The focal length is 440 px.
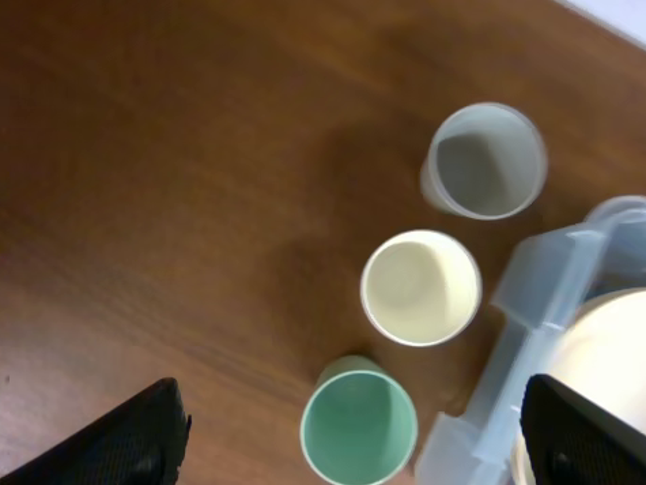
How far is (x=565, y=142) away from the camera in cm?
37.0

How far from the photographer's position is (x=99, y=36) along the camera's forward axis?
0.38m

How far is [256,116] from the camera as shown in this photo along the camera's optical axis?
0.38 meters

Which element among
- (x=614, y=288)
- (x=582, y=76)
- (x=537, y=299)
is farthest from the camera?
(x=582, y=76)

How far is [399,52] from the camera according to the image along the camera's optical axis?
1.225 ft

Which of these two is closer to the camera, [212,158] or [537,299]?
[537,299]

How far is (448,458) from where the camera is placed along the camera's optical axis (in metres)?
0.37

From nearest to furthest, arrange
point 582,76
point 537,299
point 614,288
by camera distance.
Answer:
point 537,299
point 614,288
point 582,76

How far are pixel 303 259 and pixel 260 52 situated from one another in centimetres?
17.7

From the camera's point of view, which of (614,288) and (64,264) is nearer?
(614,288)

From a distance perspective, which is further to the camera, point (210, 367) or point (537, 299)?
point (210, 367)

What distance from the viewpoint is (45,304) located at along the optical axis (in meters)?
0.38

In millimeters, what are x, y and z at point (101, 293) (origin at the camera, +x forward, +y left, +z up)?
(376, 180, -42)

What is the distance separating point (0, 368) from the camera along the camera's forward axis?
0.38m

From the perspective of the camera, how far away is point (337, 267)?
14.67 inches

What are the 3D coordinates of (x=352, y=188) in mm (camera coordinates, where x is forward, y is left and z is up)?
(373, -26, 45)

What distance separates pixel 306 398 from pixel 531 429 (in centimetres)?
30.3

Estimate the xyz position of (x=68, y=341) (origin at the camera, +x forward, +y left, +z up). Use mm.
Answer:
(376, 207, -81)

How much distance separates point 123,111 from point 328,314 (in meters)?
0.24

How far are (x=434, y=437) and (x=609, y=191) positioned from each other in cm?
26.4

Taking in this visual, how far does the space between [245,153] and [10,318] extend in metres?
0.23

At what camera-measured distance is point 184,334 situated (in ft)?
1.23

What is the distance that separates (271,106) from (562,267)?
0.26 m
